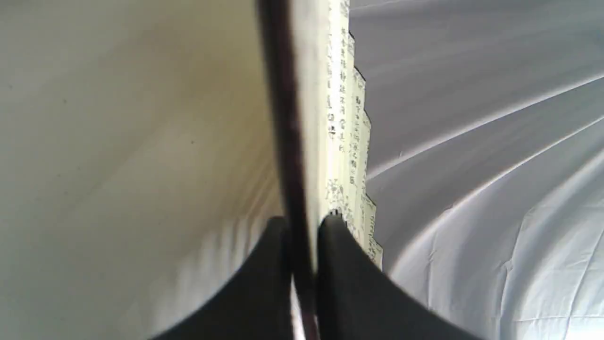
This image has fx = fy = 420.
**Question:** Would you say point <360, 254> is behind point <195, 87>, depth-wise, from the camera's view?
**Answer:** no

**Question:** What's the length of the vector from point <141, 113> to point <32, 41> (centimetres)?
**Answer:** Roughly 5.8 centimetres.

**Question:** Need the camera-distance difference: point <141, 113> minus point <84, 86>. (Unit: centimetres)
**Answer:** Close to 3.1 centimetres.

**Question:** i need the depth for point <32, 41>
(Unit: centimetres)
**Answer:** Depth: 14.4 centimetres.

**Question:** Using depth, how far is point <159, 37> from point <195, 87> (centimetres)?
**Answer:** About 3.6 centimetres.

**Question:** what depth is point <155, 314> at
(Unit: centimetres)
**Answer:** I'd say 20.9 centimetres.

